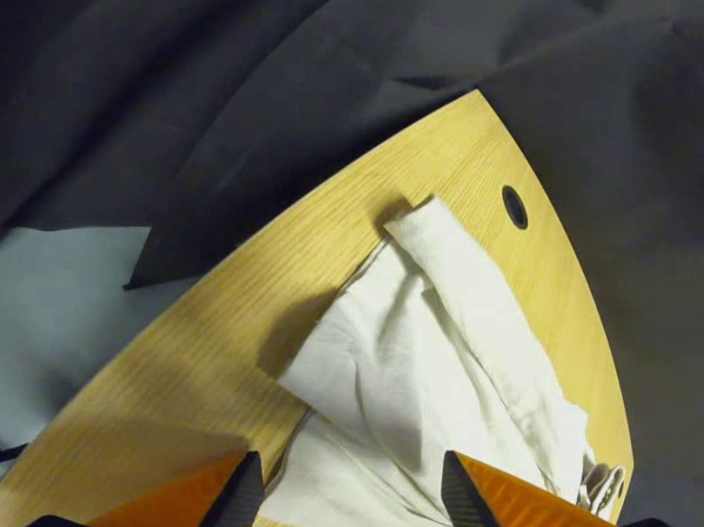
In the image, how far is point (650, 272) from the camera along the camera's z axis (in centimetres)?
44.3

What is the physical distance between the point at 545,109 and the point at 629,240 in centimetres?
24.2

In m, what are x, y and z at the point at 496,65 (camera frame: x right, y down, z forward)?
(0.179, -0.293, 0.392)

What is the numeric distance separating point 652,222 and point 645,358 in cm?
32.0

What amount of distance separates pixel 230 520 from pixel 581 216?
571 millimetres

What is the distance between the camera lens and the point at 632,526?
0.051m

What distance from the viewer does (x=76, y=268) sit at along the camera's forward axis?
0.734 meters

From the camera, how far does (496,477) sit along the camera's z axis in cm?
10.4

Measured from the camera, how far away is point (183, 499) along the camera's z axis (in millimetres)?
85

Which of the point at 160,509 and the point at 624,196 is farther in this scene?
the point at 624,196

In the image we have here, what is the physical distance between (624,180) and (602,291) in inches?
8.95

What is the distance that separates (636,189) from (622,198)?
2.9 centimetres

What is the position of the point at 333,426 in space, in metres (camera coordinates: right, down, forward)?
(-0.010, 0.092, 0.171)

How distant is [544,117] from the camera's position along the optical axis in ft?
1.390

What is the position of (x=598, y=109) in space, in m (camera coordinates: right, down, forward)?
(0.307, -0.234, 0.365)

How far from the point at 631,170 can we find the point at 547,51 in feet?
0.674

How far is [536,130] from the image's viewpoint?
0.445m

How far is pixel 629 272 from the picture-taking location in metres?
0.471

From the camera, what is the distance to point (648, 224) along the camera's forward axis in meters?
0.409
